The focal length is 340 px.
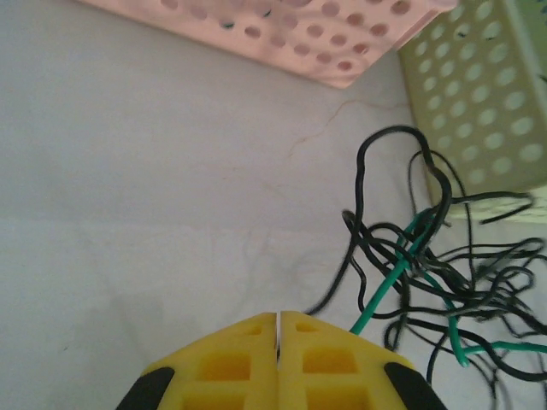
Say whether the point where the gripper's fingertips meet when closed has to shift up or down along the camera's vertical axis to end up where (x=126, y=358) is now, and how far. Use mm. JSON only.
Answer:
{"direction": "down", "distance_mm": 26}

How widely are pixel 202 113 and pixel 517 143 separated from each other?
0.535ft

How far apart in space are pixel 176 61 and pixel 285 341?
0.535 ft

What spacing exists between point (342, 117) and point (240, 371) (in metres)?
0.180

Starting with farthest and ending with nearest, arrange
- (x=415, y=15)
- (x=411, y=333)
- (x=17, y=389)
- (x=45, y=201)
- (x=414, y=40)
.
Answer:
(x=414, y=40)
(x=411, y=333)
(x=415, y=15)
(x=45, y=201)
(x=17, y=389)

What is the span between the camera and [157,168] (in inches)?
6.32

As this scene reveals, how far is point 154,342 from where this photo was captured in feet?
0.453

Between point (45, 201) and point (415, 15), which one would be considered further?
point (415, 15)

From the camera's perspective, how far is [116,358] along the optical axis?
0.131 meters

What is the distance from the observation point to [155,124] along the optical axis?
0.167m

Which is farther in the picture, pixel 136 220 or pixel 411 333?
pixel 411 333

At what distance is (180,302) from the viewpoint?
5.77 inches

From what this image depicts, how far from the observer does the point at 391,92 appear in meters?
0.243

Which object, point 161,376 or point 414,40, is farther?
point 414,40

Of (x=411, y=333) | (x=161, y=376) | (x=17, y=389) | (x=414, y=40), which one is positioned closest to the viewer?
(x=161, y=376)

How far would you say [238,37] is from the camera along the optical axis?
18.2 cm

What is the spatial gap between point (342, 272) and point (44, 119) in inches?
6.29

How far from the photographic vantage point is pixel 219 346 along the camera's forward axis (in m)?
0.073

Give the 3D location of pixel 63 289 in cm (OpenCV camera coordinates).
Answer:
(-8.3, 3.4, 13.1)

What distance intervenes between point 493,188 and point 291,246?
0.115m

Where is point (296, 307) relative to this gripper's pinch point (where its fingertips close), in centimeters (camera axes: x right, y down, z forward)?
(0.9, 1.6, 7.3)

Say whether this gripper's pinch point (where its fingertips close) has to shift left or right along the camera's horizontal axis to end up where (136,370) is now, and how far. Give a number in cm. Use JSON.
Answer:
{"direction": "left", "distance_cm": 5.6}

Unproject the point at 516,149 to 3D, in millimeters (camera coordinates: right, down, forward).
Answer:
(123, -28, 169)

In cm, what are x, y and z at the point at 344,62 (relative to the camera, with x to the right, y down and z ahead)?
(4.1, -8.3, 19.6)

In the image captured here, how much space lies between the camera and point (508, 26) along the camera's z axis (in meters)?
0.174

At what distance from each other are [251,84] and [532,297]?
24.2 centimetres

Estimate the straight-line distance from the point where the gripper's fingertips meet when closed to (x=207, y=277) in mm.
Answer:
69
